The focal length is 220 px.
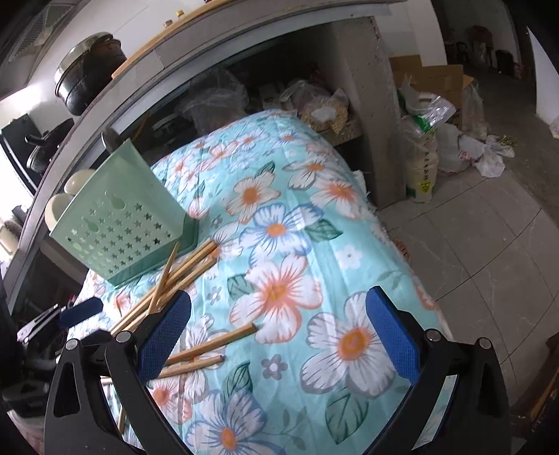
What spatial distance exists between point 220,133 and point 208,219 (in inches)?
9.17

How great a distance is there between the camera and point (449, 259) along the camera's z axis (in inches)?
20.87

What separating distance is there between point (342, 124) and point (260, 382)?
599 mm

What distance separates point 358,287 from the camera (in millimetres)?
133

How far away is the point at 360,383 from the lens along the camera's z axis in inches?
3.61

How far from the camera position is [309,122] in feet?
1.789

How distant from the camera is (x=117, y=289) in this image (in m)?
0.256

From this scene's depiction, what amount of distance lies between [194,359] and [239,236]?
12.2cm

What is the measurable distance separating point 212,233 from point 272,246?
8.8 centimetres

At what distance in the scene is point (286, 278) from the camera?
6.20 inches

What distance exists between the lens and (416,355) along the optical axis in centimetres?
5.6

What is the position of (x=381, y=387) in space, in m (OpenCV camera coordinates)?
(0.057, 0.088, 0.085)

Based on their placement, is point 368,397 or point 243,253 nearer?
point 368,397

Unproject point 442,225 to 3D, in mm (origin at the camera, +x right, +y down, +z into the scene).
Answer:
(582, -9, 610)

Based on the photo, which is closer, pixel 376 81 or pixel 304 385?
pixel 304 385

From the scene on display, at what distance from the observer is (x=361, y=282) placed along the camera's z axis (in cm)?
13.4

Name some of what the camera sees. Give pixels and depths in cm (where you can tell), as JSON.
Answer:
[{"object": "tiled floor", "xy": [490, 224]}, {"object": "caddy", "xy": [121, 224], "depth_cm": 19.6}, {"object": "concrete counter", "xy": [244, 44]}, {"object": "black pot", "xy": [86, 80]}]

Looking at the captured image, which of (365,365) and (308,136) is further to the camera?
(308,136)
